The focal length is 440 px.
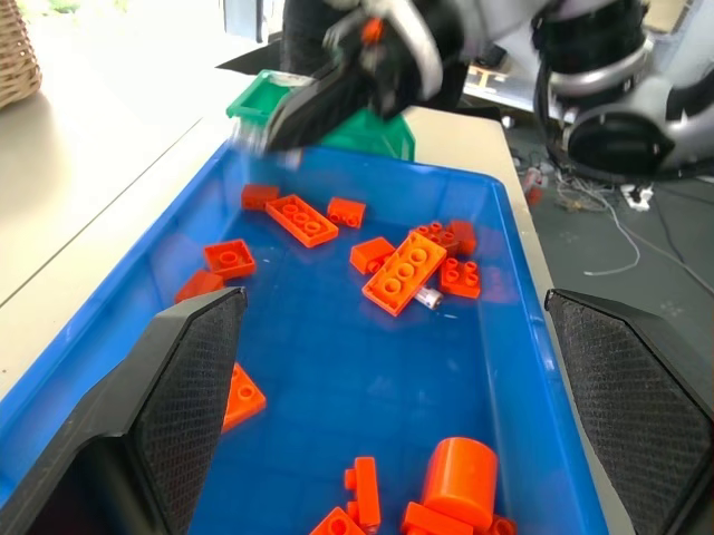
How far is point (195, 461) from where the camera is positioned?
7.2cm

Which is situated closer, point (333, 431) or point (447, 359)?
point (333, 431)

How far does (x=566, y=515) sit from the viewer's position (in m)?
0.169

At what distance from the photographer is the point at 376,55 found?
0.783 feet

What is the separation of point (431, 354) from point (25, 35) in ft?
1.821

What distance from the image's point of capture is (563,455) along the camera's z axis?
179 millimetres

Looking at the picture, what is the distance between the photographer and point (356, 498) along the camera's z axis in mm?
200

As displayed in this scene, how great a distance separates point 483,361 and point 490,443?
0.183 feet

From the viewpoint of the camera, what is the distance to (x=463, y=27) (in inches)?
9.66

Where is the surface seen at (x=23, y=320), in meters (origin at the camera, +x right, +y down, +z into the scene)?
(-0.210, 0.032, 0.270)

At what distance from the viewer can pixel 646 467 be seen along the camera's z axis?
67mm

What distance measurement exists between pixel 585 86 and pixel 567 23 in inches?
1.63

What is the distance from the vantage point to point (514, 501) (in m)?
0.209

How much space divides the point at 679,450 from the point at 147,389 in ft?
0.245

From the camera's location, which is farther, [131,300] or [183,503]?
[131,300]

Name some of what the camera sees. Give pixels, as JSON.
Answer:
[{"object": "green wall", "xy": [364, 129]}]

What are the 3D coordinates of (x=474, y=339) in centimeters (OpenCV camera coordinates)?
(7.8, 4.7, 29.5)

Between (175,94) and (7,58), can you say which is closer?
(7,58)
